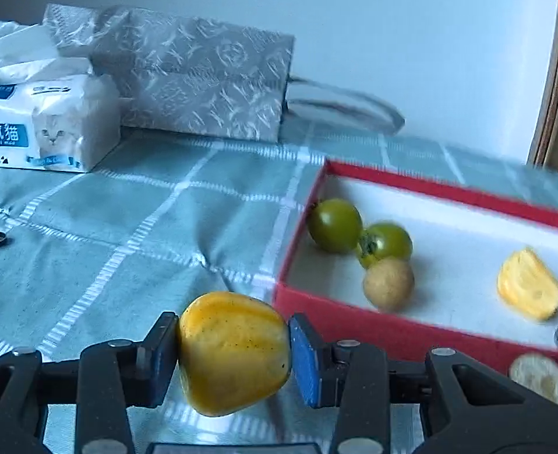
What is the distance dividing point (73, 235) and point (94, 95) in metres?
0.14

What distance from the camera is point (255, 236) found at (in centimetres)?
29.5

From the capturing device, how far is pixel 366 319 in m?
0.19

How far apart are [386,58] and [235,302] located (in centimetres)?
64.4

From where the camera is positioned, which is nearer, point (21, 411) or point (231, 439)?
point (21, 411)

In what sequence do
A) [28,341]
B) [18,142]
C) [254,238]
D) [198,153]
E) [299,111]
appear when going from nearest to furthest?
[28,341], [254,238], [18,142], [198,153], [299,111]

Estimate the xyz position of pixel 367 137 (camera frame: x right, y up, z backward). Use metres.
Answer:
(0.113, 0.112, -0.536)

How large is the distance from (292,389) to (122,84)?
370mm

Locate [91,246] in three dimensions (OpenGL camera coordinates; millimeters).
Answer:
(-117, -13, -255)

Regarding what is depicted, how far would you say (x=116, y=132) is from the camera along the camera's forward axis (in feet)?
1.32

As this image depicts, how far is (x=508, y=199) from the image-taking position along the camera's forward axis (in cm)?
33.5

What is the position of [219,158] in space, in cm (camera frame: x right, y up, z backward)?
(-5.6, 6.5, -41.0)

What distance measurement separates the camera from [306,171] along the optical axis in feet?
1.33

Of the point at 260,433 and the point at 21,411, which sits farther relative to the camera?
the point at 260,433

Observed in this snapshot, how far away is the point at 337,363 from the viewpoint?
0.343 feet

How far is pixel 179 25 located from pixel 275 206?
228 mm

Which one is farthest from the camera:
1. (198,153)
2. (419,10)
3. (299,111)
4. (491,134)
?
(491,134)

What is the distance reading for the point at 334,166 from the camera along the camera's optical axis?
0.35 meters

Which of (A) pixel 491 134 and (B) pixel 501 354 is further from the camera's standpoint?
(A) pixel 491 134

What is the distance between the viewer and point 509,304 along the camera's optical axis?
0.836 feet

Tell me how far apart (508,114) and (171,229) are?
0.66m

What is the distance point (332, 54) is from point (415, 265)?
0.51 meters

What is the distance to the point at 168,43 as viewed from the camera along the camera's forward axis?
41.9cm
